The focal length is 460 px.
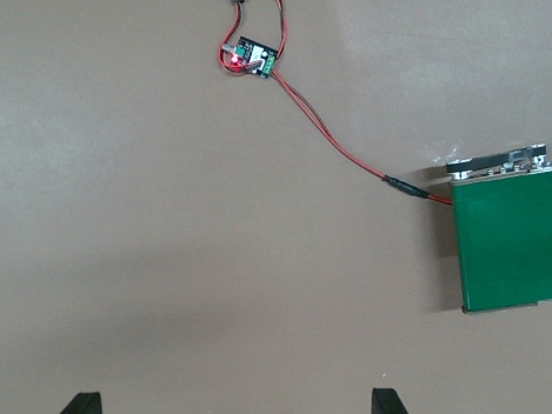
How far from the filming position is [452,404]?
0.615 meters

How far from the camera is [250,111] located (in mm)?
571

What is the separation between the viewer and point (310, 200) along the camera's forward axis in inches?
22.96

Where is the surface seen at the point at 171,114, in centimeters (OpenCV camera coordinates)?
(-13.1, -11.5, 57.3)

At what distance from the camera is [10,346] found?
2.037 ft

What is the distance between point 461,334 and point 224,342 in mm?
319

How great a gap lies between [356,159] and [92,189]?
341 millimetres

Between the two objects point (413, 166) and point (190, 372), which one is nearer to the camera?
point (413, 166)

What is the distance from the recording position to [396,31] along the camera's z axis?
55.4 centimetres

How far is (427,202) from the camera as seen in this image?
1.903ft

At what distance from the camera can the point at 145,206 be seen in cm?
58.9

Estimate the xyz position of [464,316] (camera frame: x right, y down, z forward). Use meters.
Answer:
(0.249, 0.146, 0.598)

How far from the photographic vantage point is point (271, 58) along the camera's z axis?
0.552 metres

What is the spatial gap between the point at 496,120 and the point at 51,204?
1.883 feet

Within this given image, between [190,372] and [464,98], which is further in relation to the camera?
[190,372]

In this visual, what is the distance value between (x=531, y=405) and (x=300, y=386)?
0.317 m

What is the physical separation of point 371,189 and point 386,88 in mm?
124

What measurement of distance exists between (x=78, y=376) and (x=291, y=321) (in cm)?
31.2

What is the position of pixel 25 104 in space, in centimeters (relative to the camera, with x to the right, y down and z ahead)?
(-31.8, -13.0, 57.6)

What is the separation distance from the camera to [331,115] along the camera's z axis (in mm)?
569
